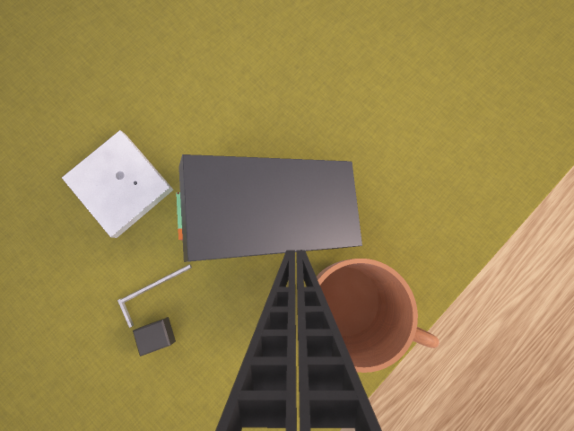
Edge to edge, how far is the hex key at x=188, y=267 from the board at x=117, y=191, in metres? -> 0.057 meters
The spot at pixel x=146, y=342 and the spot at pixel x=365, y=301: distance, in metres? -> 0.209 meters
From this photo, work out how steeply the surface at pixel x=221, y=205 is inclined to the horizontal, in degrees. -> 23 deg
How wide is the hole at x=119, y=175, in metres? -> 0.009 meters
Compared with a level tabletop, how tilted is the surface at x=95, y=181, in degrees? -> 0 deg
